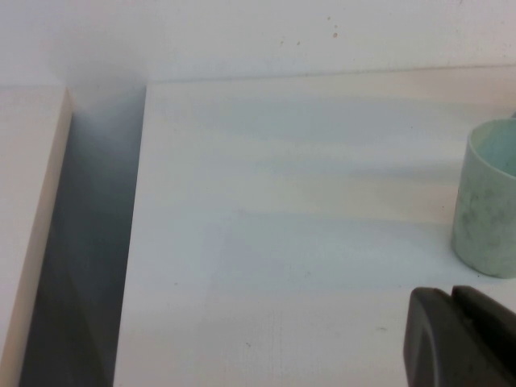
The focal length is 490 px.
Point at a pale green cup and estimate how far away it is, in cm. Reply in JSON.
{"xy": [492, 202], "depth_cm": 29.7}
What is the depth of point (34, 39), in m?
0.58
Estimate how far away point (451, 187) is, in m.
0.43
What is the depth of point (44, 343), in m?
0.86
